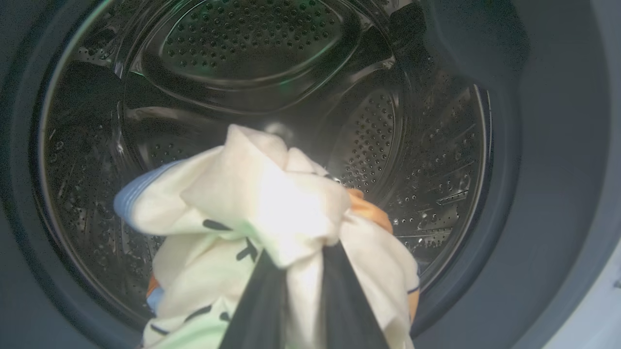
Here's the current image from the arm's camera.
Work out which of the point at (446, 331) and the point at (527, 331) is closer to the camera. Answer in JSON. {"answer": "point at (527, 331)"}
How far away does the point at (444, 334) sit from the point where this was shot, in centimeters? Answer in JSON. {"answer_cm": 17.3}
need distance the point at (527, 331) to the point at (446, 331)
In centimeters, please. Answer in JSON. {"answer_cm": 6.4}
